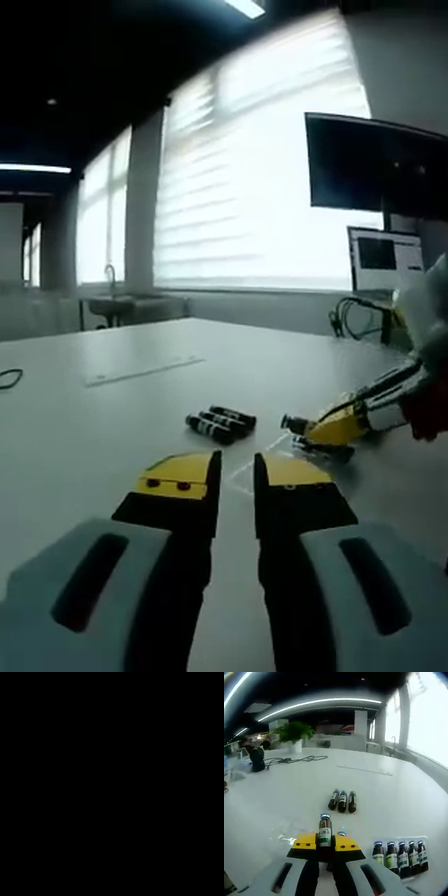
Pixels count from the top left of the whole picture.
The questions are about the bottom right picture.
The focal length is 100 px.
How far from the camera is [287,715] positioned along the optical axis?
13.051 ft

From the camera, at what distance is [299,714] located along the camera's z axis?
4100 millimetres

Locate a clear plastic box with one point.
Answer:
(288, 833)

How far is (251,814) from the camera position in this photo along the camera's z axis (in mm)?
173

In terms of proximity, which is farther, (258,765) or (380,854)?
(258,765)

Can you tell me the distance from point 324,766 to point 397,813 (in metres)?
0.40

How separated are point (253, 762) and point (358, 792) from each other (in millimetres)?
563

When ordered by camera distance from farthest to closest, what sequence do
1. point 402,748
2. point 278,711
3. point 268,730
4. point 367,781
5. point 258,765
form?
1. point 268,730
2. point 278,711
3. point 402,748
4. point 258,765
5. point 367,781

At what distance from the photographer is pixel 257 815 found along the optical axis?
17.5 centimetres

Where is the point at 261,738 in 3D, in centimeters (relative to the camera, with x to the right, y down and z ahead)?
(-417.2, -268.7, 401.5)

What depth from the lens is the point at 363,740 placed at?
148.3 centimetres

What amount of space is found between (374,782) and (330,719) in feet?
17.28

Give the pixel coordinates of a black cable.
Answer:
(300, 758)

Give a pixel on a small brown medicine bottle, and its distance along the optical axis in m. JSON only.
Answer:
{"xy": [324, 830], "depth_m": 0.104}

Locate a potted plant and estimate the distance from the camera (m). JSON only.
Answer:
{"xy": [293, 732], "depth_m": 0.678}

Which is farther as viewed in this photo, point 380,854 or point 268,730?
point 268,730

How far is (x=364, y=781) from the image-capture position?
1.178 ft

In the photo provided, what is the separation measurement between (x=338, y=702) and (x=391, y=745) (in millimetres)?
2994

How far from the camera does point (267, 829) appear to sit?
0.492 ft

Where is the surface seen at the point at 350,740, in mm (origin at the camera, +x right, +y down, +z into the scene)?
(251, -724, 1495)

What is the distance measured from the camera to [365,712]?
402.8 cm
